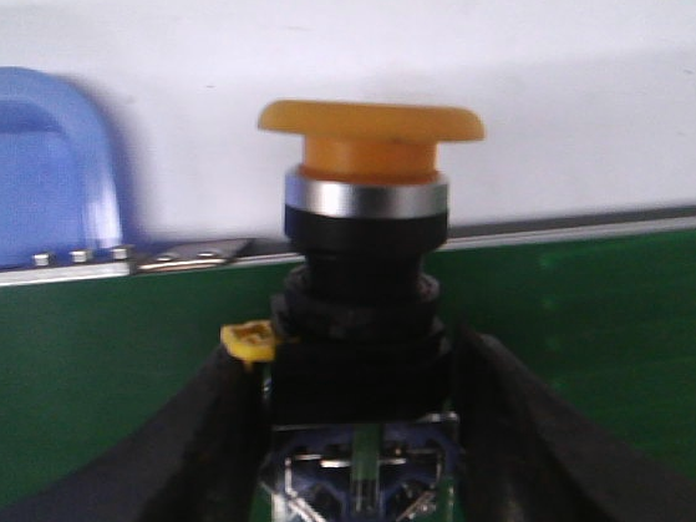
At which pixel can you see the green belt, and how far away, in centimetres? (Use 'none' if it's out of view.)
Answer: (605, 327), 23.0 centimeters
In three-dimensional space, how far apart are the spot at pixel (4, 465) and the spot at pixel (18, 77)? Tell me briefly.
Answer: Approximately 15.0 centimeters.
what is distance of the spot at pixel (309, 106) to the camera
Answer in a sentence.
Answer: It's about 9.6 centimeters away.
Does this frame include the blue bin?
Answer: Yes.
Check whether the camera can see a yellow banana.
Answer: No.
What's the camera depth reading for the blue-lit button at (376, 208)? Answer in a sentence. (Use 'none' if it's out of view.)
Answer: none
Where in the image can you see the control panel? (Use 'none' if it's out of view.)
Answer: none
